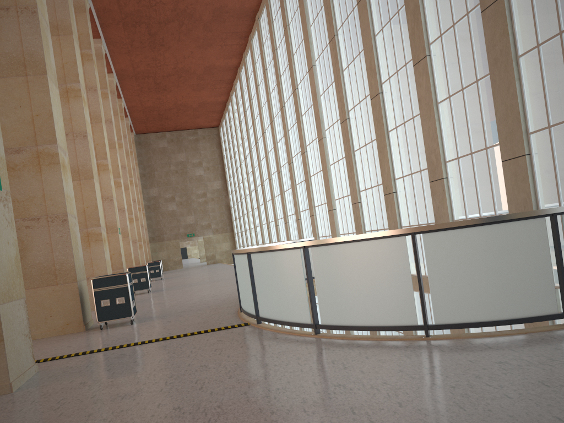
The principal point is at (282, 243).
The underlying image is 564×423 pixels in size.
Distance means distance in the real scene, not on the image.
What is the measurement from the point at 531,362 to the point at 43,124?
1403cm

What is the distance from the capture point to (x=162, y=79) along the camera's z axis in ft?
141

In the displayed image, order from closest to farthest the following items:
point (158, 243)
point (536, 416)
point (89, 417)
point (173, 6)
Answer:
point (536, 416) < point (89, 417) < point (173, 6) < point (158, 243)

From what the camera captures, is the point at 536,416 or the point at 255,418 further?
the point at 255,418

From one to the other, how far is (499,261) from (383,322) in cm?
205

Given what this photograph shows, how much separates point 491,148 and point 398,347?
22.3 ft

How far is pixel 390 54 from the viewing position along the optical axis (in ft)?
52.9

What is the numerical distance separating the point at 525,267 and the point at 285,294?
4.43 meters

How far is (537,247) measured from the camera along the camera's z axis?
720 cm

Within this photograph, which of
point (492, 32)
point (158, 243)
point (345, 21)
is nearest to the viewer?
point (492, 32)

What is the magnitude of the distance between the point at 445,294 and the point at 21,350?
740cm

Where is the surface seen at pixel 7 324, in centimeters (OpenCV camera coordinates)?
(-466, 137, 828)

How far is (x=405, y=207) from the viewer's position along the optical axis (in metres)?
16.7

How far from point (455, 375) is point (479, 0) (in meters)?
9.49

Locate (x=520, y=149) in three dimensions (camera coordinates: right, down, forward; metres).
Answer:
(5.25, -2.07, 10.73)

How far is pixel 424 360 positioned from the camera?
21.4ft

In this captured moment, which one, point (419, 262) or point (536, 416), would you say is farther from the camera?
point (419, 262)

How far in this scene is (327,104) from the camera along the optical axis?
74.1 feet

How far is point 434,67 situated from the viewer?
45.1 ft

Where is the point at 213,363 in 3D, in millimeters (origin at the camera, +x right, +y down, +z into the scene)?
(-1136, 1984, 8074)

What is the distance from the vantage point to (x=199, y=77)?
43777mm

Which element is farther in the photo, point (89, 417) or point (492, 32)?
point (492, 32)

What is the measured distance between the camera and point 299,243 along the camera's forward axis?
9.10 m
